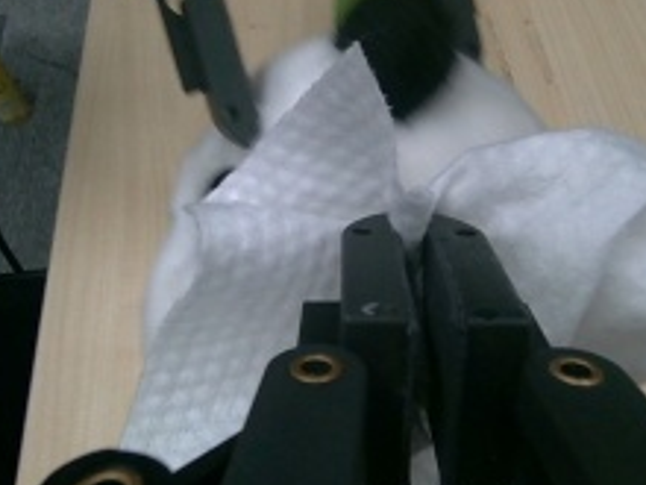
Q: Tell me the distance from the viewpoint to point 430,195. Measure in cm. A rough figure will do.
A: 12 cm
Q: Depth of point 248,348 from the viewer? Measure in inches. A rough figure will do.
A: 5 in
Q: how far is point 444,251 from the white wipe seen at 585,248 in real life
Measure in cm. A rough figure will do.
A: 3 cm
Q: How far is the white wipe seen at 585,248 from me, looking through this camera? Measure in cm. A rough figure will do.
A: 11 cm
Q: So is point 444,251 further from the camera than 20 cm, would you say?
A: no
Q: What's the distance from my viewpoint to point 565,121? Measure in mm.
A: 363 mm
